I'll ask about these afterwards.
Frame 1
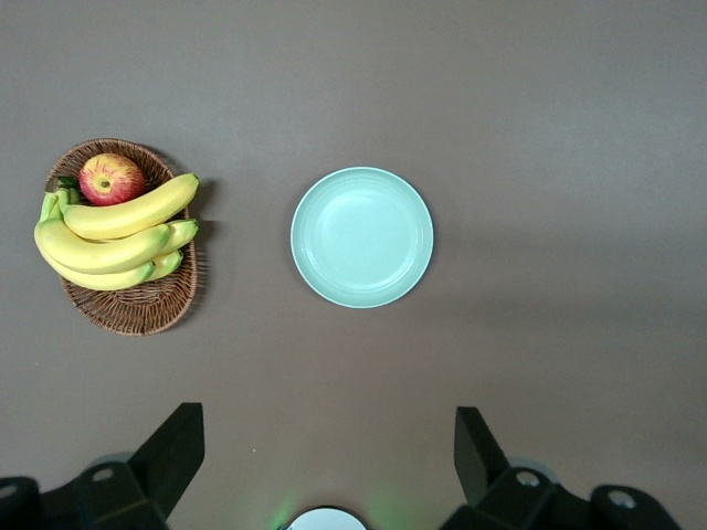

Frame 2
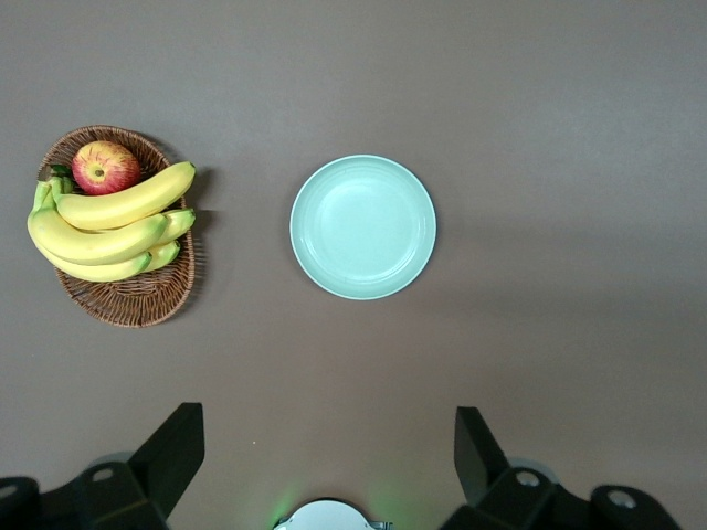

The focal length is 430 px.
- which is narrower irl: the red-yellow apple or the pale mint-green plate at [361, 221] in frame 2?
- The red-yellow apple
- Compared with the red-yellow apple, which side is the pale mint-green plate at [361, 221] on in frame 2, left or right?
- Right
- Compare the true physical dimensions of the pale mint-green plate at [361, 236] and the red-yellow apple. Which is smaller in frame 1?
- The red-yellow apple
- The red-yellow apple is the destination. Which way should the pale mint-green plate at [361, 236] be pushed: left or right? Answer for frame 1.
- Left
